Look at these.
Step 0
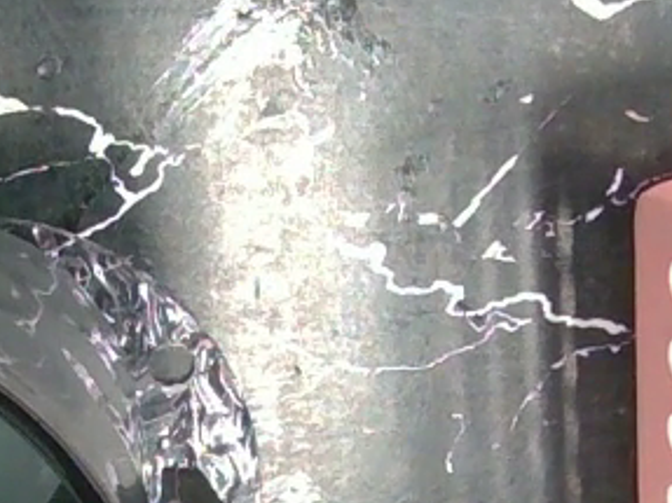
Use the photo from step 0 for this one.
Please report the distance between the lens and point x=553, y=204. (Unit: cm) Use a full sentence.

The distance between the lens and point x=553, y=204 is 21.1 centimetres.

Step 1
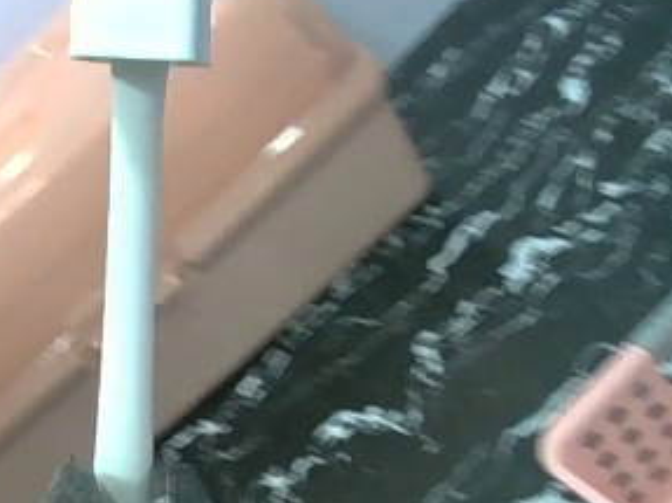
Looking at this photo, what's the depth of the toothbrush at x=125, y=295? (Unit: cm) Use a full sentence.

The distance between the lens and the toothbrush at x=125, y=295 is 12.9 centimetres.

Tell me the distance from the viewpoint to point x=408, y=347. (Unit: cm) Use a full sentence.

The camera is separated from point x=408, y=347 by 63.7 centimetres.

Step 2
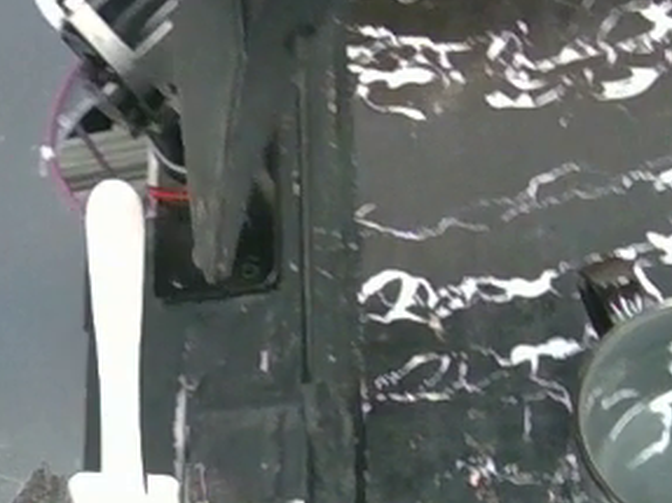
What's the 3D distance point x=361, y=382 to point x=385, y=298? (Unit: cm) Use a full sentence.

From point x=361, y=382 to point x=385, y=298 it is 4.4 centimetres.

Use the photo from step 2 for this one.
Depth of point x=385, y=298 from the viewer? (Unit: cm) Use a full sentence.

The camera is separated from point x=385, y=298 by 51.3 centimetres.

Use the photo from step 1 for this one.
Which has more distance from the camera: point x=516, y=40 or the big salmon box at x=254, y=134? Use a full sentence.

From the camera's viewpoint, the farther of the big salmon box at x=254, y=134 and point x=516, y=40 is point x=516, y=40.

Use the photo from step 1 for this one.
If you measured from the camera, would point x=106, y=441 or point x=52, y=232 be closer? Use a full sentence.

Comparing point x=106, y=441 and point x=52, y=232, the smaller distance from the camera belongs to point x=106, y=441.

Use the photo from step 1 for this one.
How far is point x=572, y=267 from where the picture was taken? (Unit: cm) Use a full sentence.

The distance from the camera to point x=572, y=267 is 61.3 centimetres.

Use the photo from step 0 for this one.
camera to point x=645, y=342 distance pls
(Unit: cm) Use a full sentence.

The range from the camera to point x=645, y=342 is 21.1 centimetres.

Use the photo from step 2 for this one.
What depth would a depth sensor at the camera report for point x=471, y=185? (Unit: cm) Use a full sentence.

The estimated depth of point x=471, y=185 from the camera is 53.0 centimetres.

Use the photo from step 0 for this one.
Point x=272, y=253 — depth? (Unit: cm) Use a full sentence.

In camera coordinates, point x=272, y=253 has a depth of 20.0 centimetres.

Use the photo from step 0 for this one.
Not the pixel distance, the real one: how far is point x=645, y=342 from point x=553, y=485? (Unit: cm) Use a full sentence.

A string stretched from point x=645, y=342 to point x=553, y=485 would measure 3.7 centimetres.

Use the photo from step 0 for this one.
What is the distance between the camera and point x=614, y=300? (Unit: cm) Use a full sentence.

The depth of point x=614, y=300 is 21.8 centimetres.

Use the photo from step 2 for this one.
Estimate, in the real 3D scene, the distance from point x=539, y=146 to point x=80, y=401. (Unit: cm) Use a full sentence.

The direct distance between point x=539, y=146 and point x=80, y=401 works out to 26.7 centimetres.

